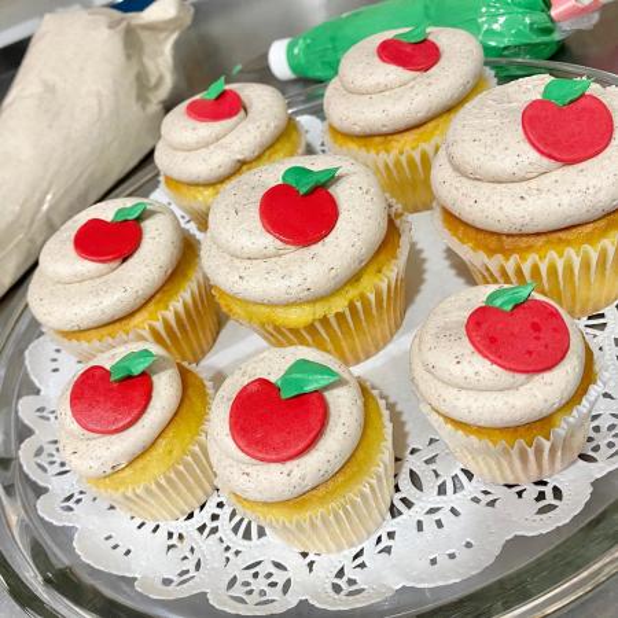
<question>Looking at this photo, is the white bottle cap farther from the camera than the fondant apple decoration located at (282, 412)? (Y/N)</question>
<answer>Y</answer>
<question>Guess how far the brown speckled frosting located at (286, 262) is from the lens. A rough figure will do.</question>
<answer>0.45 m</answer>
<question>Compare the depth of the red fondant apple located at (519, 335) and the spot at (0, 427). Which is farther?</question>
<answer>the spot at (0, 427)</answer>
